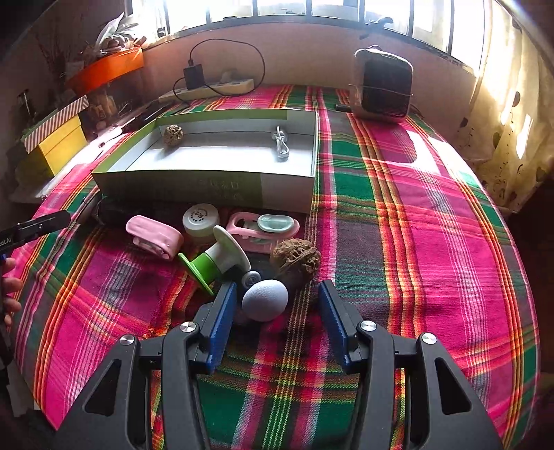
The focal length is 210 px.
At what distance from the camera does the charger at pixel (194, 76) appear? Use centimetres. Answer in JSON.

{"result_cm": 41.0}

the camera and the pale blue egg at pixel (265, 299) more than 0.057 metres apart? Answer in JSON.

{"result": true}

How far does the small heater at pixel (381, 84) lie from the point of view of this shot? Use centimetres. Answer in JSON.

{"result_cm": 25.4}

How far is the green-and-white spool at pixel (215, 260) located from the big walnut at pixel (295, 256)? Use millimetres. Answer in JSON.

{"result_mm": 46}

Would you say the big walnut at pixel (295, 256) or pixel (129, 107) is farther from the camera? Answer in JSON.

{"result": "pixel (129, 107)"}

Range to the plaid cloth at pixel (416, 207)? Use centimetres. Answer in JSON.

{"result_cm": 17.2}

